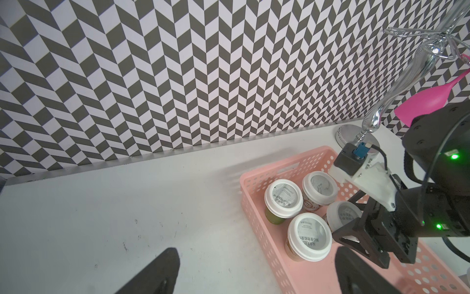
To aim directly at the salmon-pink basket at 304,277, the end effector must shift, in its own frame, down.
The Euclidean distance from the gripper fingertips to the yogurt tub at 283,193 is 9 inches.
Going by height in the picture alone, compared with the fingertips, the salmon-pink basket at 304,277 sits lower.
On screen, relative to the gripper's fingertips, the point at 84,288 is lower.
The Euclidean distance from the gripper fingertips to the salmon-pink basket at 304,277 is 11 inches.
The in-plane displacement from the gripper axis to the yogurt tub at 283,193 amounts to 3 inches right and 5 inches down.
